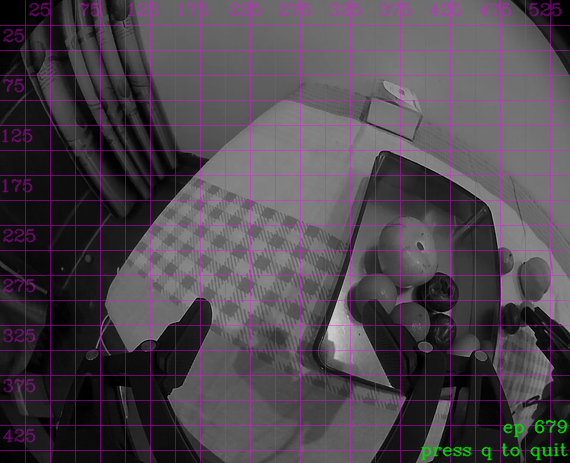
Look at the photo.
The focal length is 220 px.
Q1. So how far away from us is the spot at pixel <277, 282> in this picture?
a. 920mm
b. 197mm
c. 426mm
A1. b.

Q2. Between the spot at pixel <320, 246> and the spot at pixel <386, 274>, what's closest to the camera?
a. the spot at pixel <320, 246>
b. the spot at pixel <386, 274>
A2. b.

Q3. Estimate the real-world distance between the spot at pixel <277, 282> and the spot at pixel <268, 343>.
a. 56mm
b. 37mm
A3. a.

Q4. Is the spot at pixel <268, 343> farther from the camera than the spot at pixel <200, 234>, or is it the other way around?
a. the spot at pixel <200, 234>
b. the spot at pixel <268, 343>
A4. a.

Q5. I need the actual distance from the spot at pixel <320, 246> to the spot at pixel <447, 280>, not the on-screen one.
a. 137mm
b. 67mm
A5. a.

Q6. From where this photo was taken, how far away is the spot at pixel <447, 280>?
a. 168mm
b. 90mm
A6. a.

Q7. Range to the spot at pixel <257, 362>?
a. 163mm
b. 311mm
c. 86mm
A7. a.

